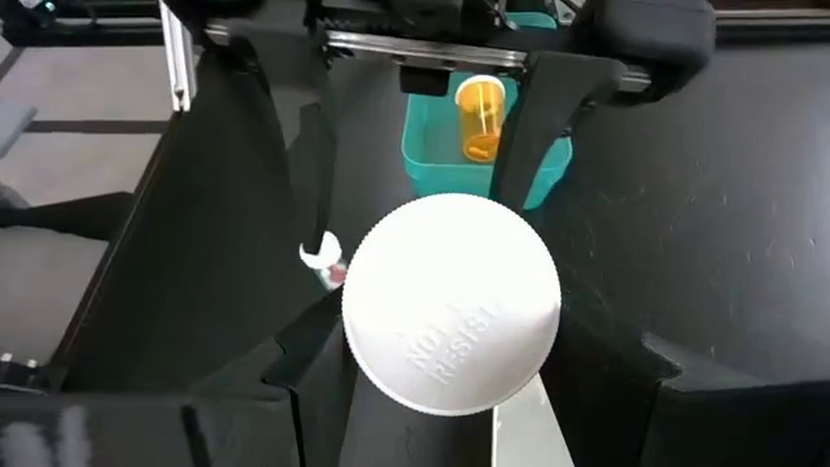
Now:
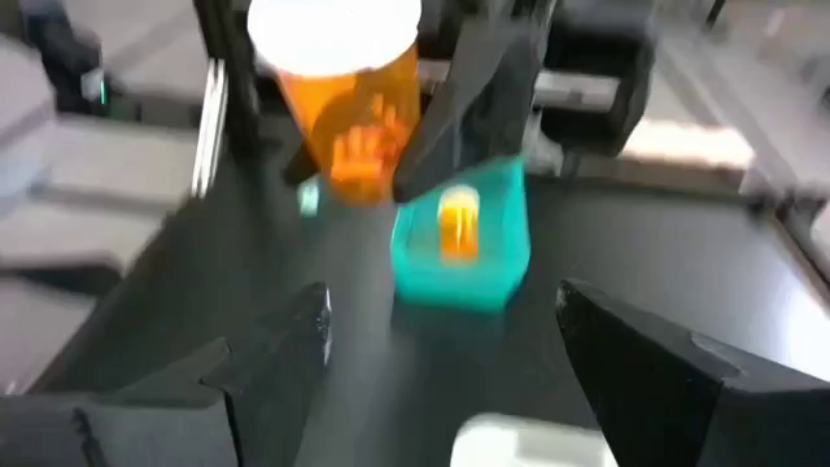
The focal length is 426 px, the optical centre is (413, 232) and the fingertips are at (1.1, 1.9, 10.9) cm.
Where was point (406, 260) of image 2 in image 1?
[423, 165]
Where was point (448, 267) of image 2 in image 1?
[473, 169]
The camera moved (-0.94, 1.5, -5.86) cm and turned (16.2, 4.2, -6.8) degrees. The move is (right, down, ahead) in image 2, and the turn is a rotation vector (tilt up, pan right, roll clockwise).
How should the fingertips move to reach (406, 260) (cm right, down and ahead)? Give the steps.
Match in image 1: (423, 165)
Lens distortion: small
With the camera's turn undone = (423, 165) rotated by (-16.2, -4.2, 6.8) degrees = (392, 286)
Shift in y = 286 - 260 = 26 px
Pixels from centre = 286 - 232 = 54 px
Depth = (focal length · move down - pixels from centre · move ahead) / shift = (426 · 1.5 - 54 · (-5.86)) / 26 = (639 - (-316.44)) / 26 = 955.44 / 26 = 36.7 cm
Right of the camera = (x - centre x) · depth / focal length = (406 - 413) · 36.7 / 426 = -0.6 cm
Down from the camera = (y - centre y) · depth / focal length = (260 - 232) · 36.7 / 426 = 2.4 cm
Offset = (right, down, depth) - fingertips = (-0.6, 2.4, 36.7) - (1.1, 1.9, 10.9) = (-1.7, 0.5, 25.8) cm
Between the fingers? no
